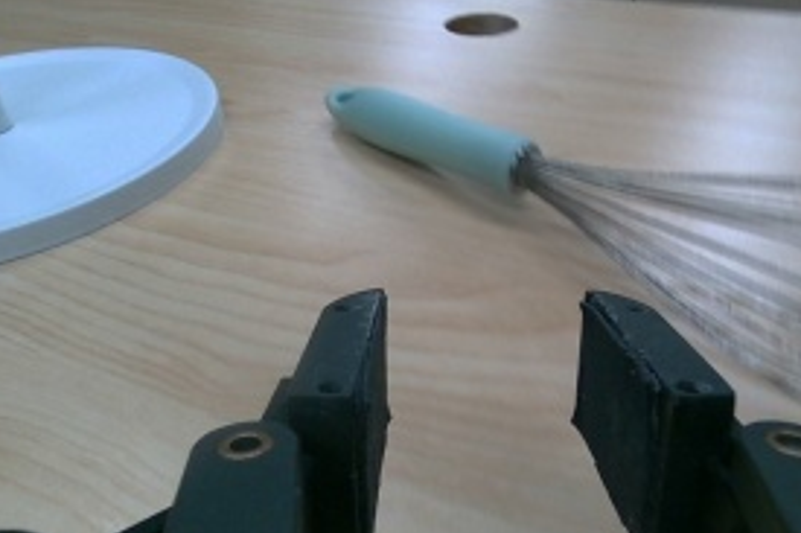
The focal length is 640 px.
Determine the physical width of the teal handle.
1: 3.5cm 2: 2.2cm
2
